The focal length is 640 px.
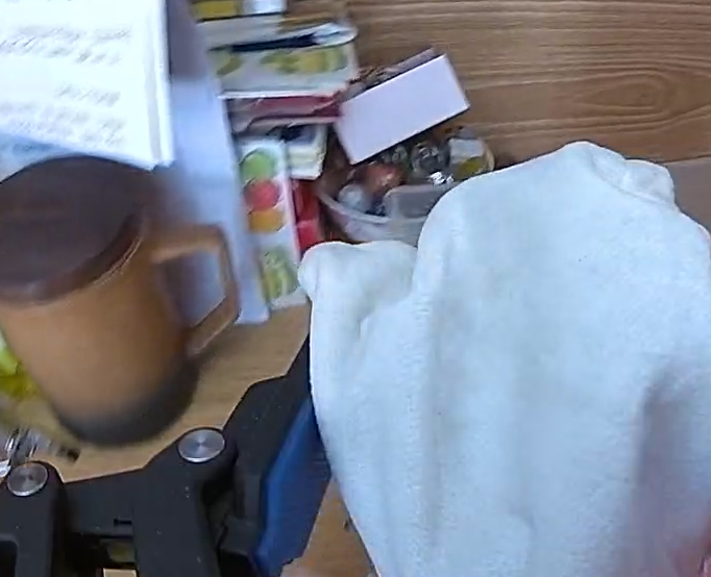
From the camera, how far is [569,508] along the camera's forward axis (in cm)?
8.7

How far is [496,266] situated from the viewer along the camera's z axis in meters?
0.10

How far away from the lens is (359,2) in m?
0.37

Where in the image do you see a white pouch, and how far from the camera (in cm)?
(531, 420), 9.2 cm

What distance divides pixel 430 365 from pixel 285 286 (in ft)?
0.89

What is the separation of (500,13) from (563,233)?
0.32m

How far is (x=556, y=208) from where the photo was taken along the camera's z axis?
0.334 ft

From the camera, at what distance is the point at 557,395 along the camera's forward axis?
9.1 cm

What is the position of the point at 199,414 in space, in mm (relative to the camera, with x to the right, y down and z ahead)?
(-83, 66, 325)

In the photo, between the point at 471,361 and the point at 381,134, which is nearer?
the point at 471,361

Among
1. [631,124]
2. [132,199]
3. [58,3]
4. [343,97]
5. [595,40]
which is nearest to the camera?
[58,3]

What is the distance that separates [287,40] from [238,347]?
0.17 m

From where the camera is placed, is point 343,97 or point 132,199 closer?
point 132,199

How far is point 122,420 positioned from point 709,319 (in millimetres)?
273

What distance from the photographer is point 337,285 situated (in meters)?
0.11

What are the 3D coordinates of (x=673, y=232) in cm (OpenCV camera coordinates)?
(5.0, -0.8, 9.3)

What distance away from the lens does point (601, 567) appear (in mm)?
86

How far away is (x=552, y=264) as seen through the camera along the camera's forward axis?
0.10 metres
